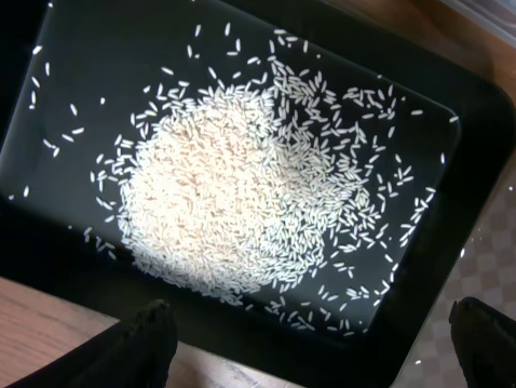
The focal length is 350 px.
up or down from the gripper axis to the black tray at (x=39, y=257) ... down
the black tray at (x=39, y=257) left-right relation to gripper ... left
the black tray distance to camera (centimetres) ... 19.7
